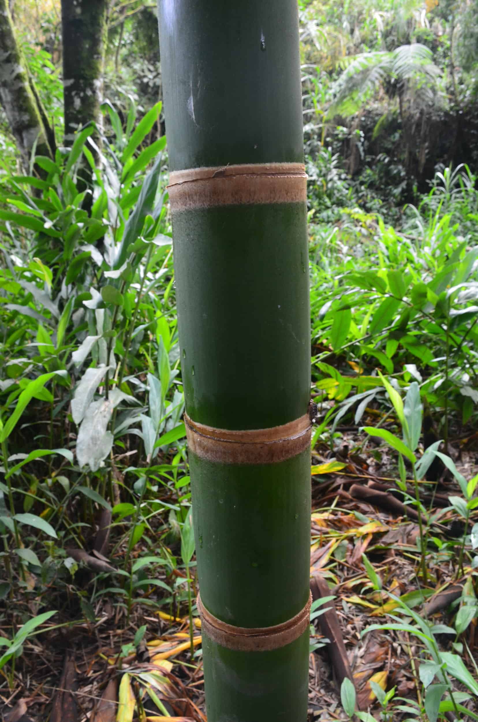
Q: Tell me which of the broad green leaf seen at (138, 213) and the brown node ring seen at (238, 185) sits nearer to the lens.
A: The brown node ring is closer.
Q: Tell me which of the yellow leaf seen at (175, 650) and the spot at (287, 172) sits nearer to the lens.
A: The spot at (287, 172) is closer.
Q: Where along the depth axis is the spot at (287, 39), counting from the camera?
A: 70.8 cm.
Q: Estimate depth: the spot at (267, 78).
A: Depth: 69.6 cm.
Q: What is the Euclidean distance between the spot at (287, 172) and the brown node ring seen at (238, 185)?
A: I'd say 6.3 cm.
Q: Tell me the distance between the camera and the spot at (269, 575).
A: 79.2 cm or so.
